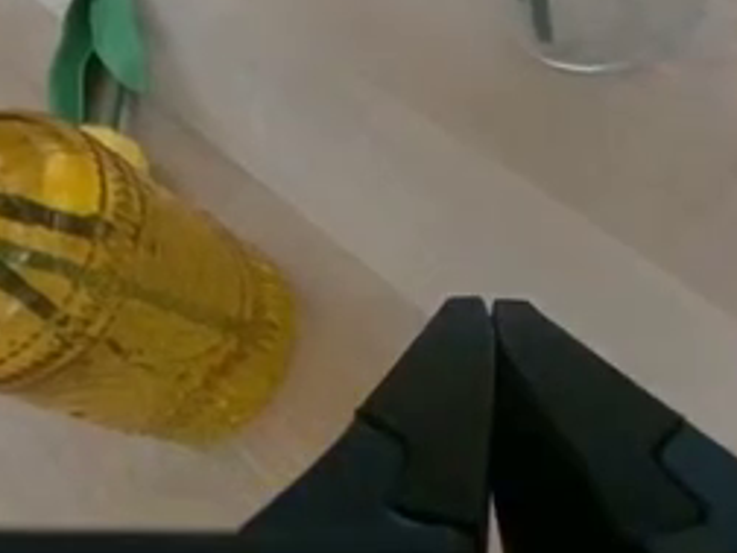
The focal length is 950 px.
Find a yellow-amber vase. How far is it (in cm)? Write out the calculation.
Pixel: (65, 291)
Edge pixels: (2, 390), (76, 131)
Size in pixels = sqrt((76 - 2)**2 + (390 - 131)**2) = 269 px
Real size ~ 5.9 cm
Depth = focal length * real size / size in pixels = 950 * 5.9 / 269 = 20.8 cm
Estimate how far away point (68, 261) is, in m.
0.20
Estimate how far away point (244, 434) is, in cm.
26.7
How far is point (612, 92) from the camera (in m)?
0.27
